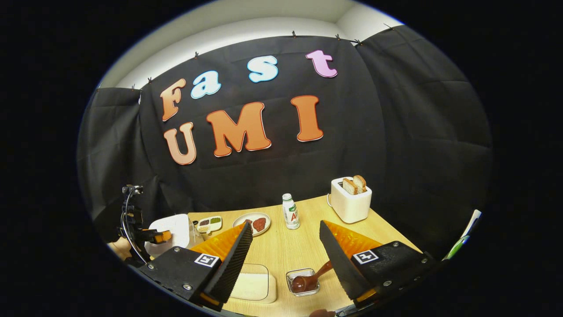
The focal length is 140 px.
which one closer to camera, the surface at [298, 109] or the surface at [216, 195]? the surface at [298, 109]
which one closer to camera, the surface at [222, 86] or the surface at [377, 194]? the surface at [222, 86]
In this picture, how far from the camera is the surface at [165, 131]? about 74.7 cm
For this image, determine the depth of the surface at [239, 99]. about 71.9 cm
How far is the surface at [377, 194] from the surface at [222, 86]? about 136.2 cm
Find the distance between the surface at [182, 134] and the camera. about 75.9 cm
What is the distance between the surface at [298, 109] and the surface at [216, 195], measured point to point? about 81.5 cm
